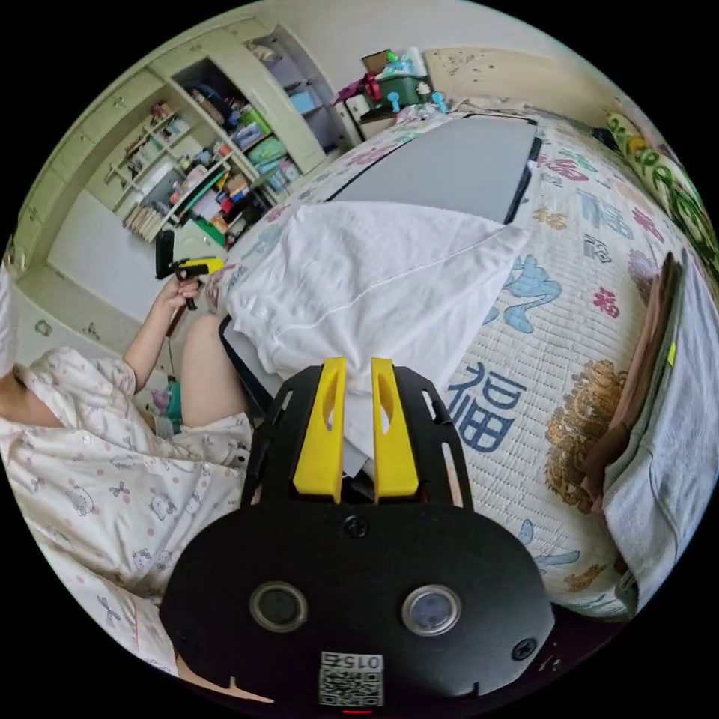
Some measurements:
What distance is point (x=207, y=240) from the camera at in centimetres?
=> 180
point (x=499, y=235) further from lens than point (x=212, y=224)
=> no
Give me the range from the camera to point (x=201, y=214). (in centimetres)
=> 173
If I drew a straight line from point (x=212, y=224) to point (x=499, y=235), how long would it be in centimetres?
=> 307
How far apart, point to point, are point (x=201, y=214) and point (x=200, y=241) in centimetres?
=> 43
